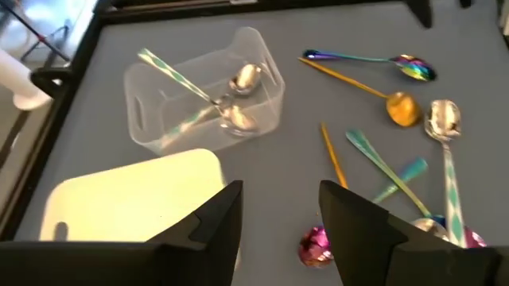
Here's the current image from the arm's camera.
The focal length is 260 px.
Question: If paper is unrolled rightward across the image from beyond both, which of the gold spoon @ (402, 106) or the teal-and-white patterned handle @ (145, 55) vanishes under it second?
Answer: the gold spoon

Question: If a vertical line swept across the image from right to left, which would it hit last: the gold spoon @ (402, 106) or the teal-and-white patterned handle?
Answer: the teal-and-white patterned handle

